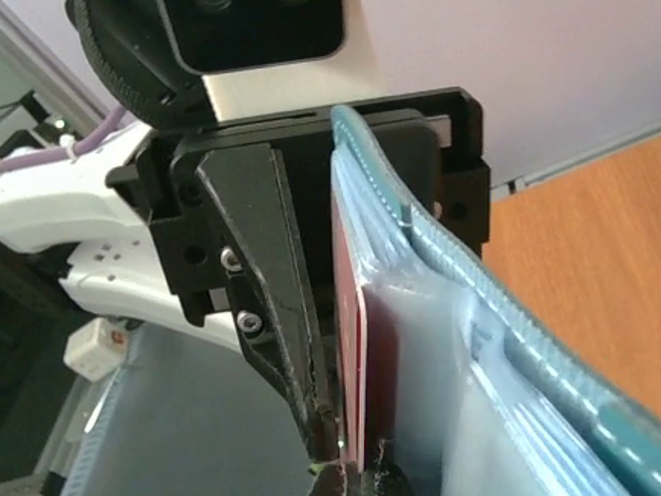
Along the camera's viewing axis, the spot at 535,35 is five hundred eighty-four millimetres out.
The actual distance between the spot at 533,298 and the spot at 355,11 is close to four hundred eleven millimetres.
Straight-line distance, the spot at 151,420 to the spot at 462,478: six hundred ninety-one millimetres.
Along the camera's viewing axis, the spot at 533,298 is five hundred eleven millimetres out.
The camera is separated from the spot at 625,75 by five hundred ninety-nine millimetres.
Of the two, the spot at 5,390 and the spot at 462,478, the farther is the spot at 5,390.
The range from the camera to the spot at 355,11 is one hundred fifty-one millimetres.
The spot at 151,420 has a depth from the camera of seven hundred two millimetres.
